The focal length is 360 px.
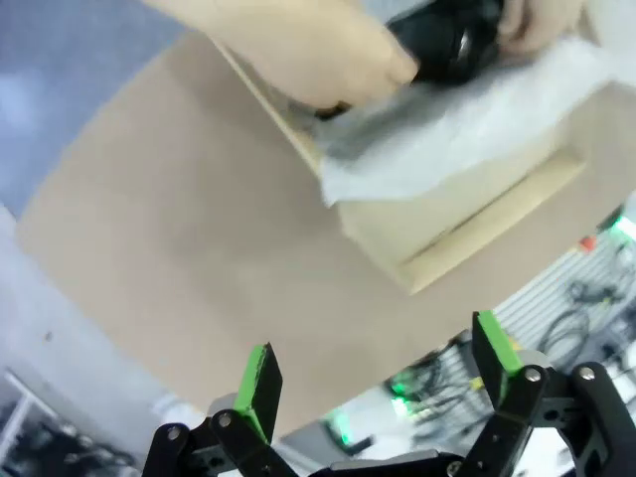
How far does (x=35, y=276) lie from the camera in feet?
4.597

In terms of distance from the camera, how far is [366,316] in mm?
536

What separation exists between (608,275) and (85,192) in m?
1.116

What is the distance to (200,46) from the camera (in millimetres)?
357

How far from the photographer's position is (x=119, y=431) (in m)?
1.867

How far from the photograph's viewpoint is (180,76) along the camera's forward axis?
0.369 metres

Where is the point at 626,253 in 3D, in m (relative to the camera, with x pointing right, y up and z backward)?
(0.766, -0.023, -0.668)

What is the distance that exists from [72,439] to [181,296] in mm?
2507

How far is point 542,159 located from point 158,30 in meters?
1.280

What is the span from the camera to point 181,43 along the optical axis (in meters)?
0.352

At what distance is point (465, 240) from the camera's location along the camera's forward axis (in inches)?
18.57

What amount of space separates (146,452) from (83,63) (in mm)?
2321

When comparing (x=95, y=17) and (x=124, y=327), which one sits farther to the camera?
(x=95, y=17)

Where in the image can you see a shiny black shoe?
[447, 45]

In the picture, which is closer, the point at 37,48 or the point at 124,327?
the point at 124,327

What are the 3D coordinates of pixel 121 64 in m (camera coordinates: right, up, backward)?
(-0.745, 0.677, -1.089)

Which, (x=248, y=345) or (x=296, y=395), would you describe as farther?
(x=296, y=395)

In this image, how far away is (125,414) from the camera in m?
1.805
